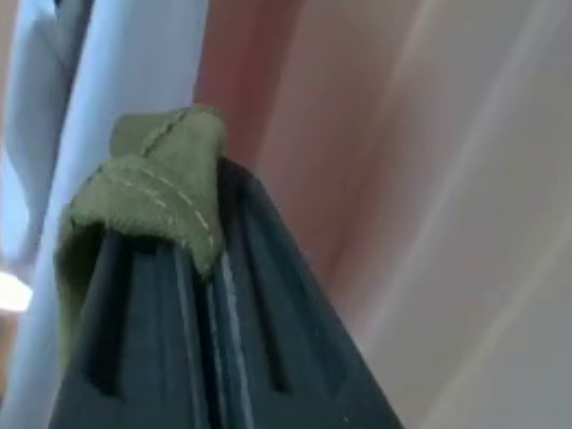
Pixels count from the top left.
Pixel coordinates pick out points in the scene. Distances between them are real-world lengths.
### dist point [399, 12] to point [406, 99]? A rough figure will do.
8 centimetres

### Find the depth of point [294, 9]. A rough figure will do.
63 centimetres

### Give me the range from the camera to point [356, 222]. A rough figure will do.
72 centimetres

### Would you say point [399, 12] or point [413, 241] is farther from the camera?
point [413, 241]

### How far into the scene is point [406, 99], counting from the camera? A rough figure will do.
64 centimetres

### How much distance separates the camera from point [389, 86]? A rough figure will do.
64 centimetres

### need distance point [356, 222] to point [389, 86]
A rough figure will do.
14 centimetres

